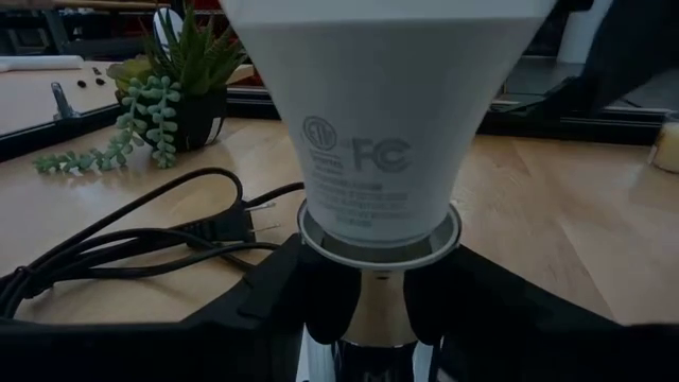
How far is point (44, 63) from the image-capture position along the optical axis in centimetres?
83.6

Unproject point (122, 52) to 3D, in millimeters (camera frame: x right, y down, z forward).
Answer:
(-1836, -1185, 2844)

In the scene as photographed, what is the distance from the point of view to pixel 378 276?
0.082 m

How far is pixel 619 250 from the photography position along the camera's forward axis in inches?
7.64

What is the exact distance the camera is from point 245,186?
0.887 feet

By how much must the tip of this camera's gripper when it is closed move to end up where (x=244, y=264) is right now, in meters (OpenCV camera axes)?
(-0.062, 0.019, 0.074)

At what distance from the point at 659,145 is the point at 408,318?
0.328 meters

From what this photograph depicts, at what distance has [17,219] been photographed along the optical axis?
0.767 ft

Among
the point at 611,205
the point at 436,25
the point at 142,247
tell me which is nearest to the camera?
the point at 436,25

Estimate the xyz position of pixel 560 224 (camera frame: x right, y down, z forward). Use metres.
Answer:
(0.141, 0.019, 0.219)

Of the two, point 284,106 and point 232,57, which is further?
point 232,57

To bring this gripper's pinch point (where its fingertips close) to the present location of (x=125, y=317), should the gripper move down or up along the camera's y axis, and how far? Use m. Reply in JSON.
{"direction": "down", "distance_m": 0.038}

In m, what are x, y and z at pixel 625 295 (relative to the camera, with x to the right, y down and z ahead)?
(0.137, 0.049, 0.164)

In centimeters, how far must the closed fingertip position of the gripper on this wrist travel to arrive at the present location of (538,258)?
12.9

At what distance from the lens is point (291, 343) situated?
78 mm

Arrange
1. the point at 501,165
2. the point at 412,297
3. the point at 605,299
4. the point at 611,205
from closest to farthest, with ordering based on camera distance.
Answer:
the point at 412,297 < the point at 605,299 < the point at 611,205 < the point at 501,165

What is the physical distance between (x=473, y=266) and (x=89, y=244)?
191 millimetres

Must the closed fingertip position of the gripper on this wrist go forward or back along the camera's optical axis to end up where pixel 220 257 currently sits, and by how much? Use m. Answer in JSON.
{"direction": "forward", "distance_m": 0.082}

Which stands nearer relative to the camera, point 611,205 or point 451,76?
point 451,76

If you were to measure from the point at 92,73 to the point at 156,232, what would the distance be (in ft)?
2.540

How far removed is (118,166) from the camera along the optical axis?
310 millimetres

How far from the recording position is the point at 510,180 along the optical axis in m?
0.274

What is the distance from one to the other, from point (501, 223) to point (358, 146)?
190 millimetres

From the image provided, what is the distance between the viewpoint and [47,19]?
8.310 feet

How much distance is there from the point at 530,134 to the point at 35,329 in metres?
0.412

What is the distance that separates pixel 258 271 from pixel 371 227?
29 mm

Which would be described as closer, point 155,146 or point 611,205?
point 611,205
